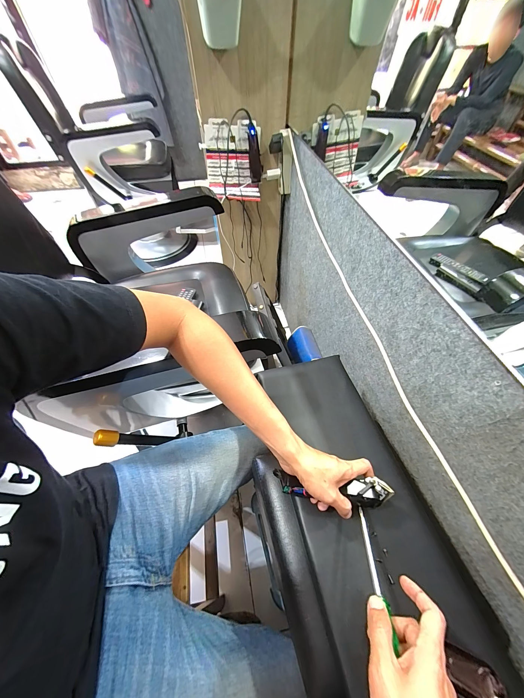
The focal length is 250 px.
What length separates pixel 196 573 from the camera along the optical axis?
838 millimetres

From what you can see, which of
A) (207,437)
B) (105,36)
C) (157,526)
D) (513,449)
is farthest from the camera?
(105,36)

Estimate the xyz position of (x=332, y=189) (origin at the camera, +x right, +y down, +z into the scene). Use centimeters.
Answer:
(19.2, -43.6, 68.8)

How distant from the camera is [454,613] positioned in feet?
1.11

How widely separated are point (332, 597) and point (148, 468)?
373 mm

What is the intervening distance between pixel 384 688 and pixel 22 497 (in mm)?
373

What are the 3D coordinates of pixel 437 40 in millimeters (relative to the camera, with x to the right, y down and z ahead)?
(916, -1609, 1317)

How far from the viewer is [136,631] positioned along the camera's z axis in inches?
14.50

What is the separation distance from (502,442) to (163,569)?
22.20 inches

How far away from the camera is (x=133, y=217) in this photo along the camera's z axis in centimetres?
73.1

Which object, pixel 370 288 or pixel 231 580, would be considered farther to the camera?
pixel 231 580

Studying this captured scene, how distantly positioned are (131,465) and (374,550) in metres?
0.46

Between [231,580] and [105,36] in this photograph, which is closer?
[231,580]

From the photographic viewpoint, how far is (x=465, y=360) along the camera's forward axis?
390mm

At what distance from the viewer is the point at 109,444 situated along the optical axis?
0.51 meters

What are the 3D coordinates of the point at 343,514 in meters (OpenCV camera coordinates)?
(0.118, 0.239, 0.366)

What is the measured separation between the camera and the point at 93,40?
162.8 centimetres

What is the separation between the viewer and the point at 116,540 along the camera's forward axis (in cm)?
40.7

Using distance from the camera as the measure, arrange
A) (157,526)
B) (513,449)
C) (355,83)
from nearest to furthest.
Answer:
(513,449) < (157,526) < (355,83)

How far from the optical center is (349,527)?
1.329 ft

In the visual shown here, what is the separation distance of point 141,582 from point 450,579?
0.46 m

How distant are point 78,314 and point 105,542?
374 mm
